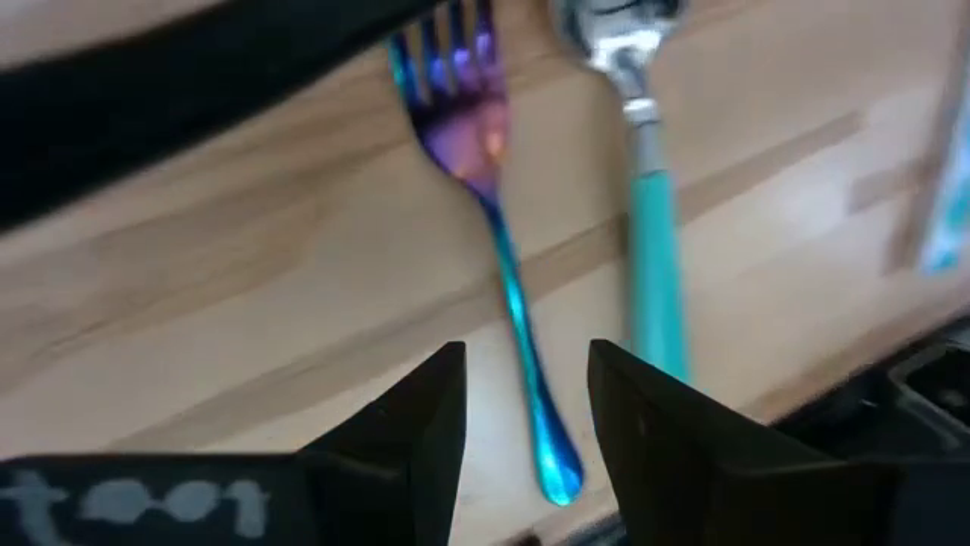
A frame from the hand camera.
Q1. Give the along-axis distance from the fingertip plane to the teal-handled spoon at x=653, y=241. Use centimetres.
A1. About 4.9 cm.

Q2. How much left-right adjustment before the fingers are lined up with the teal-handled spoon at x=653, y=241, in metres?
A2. Right by 0.040 m.

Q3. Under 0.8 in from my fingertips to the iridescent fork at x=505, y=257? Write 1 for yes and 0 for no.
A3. 0

